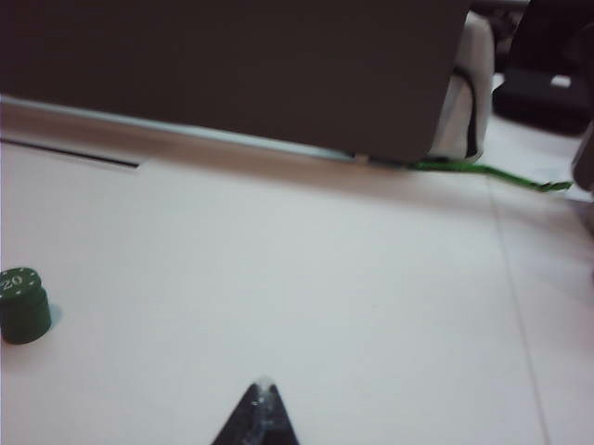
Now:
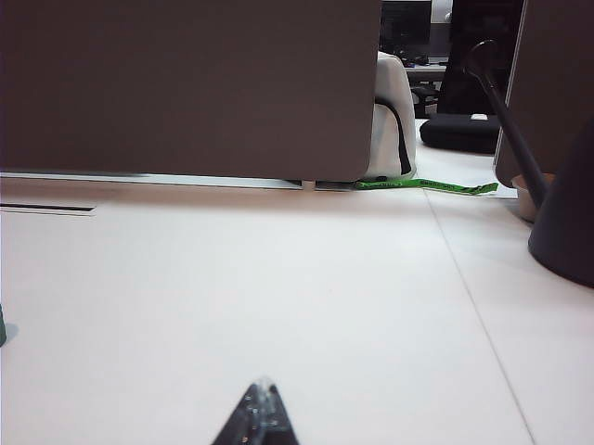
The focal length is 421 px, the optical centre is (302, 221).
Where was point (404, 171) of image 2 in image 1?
[468, 154]
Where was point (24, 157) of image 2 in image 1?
[73, 95]
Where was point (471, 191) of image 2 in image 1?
[540, 187]
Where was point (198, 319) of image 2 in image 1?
[236, 322]
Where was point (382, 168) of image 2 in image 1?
[446, 148]
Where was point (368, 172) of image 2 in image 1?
[430, 153]
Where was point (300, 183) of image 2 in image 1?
[353, 155]
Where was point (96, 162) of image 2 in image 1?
[145, 109]
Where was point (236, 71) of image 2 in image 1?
[298, 29]
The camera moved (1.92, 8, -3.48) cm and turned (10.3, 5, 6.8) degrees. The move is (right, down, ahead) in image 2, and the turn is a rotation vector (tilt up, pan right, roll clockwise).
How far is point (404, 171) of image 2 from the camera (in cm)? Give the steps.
Match in image 1: (468, 154)
Lens distortion: small
With the camera's turn undone = (468, 154) rotated by (-10.3, -5, -6.8) degrees = (420, 215)
Shift in y = 215 - 171 = 44 px
Pixels from centre = 215 - 221 = -6 px
Depth = (focal length × move down - pixels from centre × move ahead) / shift = (421 × 8 - (-6) × (-3.48)) / 44 = (3368 - 20.88) / 44 = 3347.12 / 44 = 76.1 cm
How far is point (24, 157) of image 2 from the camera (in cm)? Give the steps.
Match in image 1: (73, 95)
Lens distortion: small
With the camera's turn undone = (73, 95) rotated by (-10.3, -5, -6.8) degrees = (22, 200)
Shift in y = 200 - 157 = 43 px
Pixels from centre = 200 - 221 = -21 px
Depth = (focal length × move down - pixels from centre × move ahead) / shift = (421 × 8 - (-21) × (-3.48)) / 43 = (3368 - 73.08) / 43 = 3294.92 / 43 = 76.6 cm
